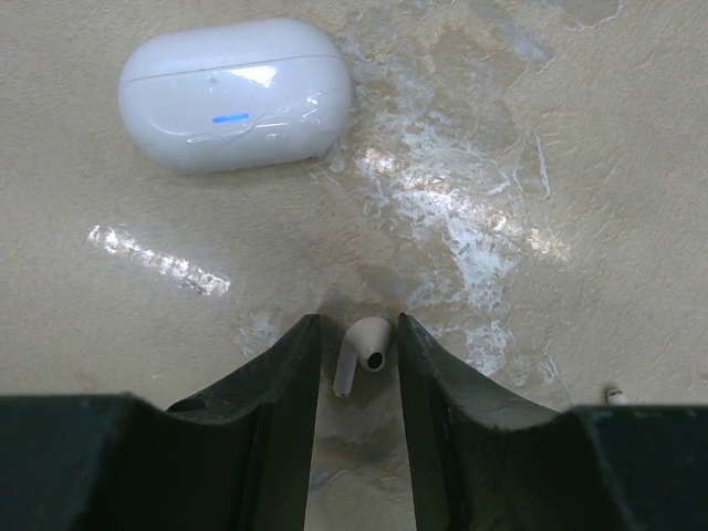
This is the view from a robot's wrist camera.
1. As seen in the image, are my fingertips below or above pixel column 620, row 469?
above
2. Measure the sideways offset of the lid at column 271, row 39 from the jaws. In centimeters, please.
left: 2.3 cm
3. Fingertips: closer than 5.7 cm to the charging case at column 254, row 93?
no
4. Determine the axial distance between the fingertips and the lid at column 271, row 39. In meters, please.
0.042 m
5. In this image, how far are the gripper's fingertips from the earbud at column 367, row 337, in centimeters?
0.6 cm
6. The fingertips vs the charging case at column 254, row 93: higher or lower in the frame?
lower
